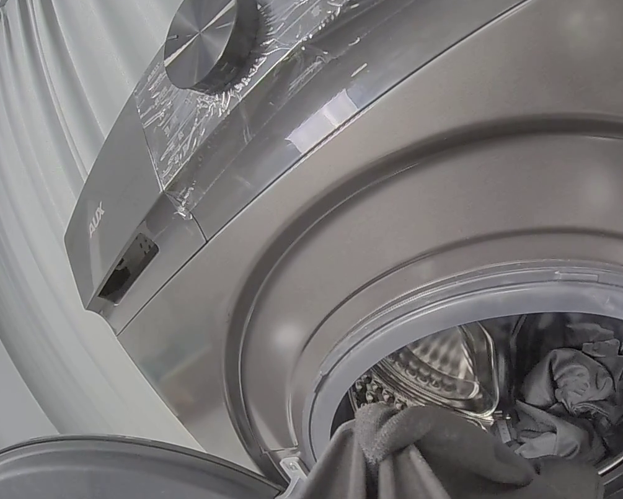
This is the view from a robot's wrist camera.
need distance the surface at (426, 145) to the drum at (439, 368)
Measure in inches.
around 18.9 inches

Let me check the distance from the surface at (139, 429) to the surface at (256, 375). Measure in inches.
around 74.0 inches

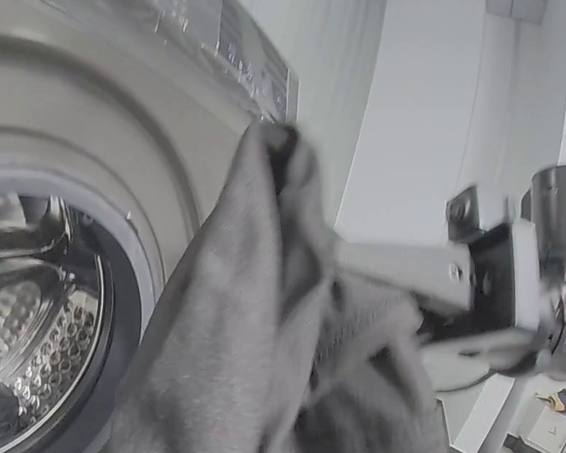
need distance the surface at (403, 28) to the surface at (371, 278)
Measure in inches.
around 121.3 inches

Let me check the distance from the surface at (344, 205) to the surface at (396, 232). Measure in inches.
around 15.0 inches

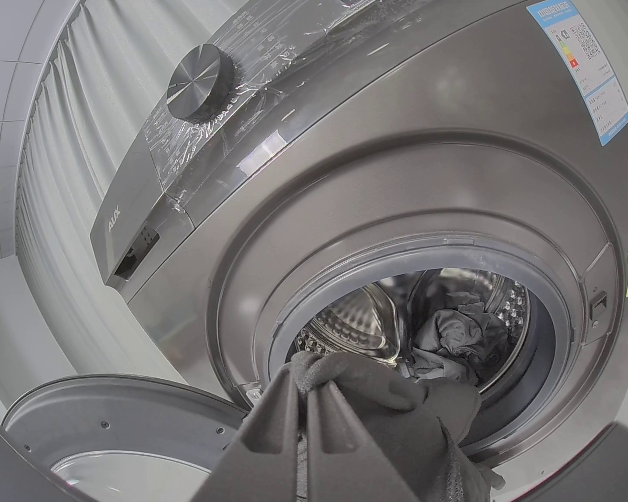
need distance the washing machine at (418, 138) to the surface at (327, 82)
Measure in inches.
around 2.6 inches

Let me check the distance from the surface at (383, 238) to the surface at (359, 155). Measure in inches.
around 2.3 inches

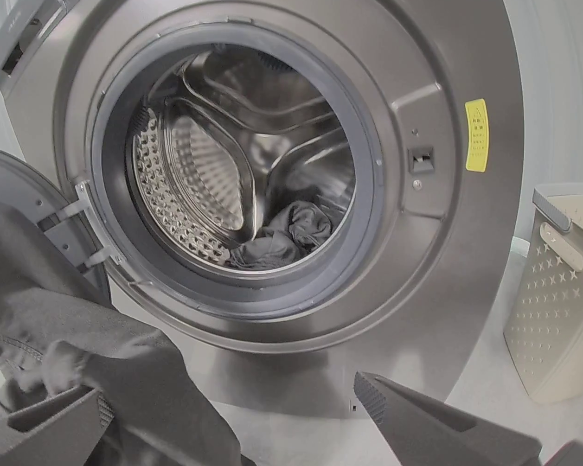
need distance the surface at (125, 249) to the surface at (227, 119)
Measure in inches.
around 12.9 inches

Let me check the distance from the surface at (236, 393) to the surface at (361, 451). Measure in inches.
around 10.5 inches

